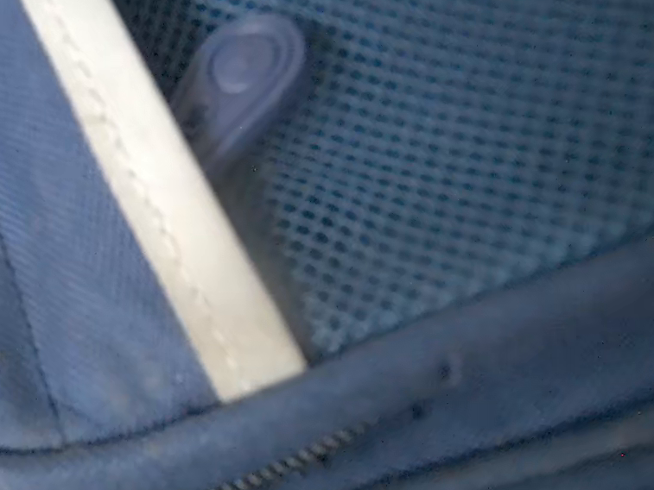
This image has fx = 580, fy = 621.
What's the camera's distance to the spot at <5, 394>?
Maybe 6.8 cm.
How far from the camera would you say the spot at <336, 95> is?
Close to 7.2 cm.
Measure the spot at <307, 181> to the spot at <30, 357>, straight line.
Roughly 4.1 cm in a straight line.
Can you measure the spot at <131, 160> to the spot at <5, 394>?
3.4 cm
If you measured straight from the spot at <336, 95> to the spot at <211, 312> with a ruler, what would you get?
Somewhere around 2.7 cm.
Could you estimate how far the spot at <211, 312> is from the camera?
Somewhere near 6.5 cm.
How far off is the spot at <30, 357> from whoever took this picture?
It's 6.9 cm away.
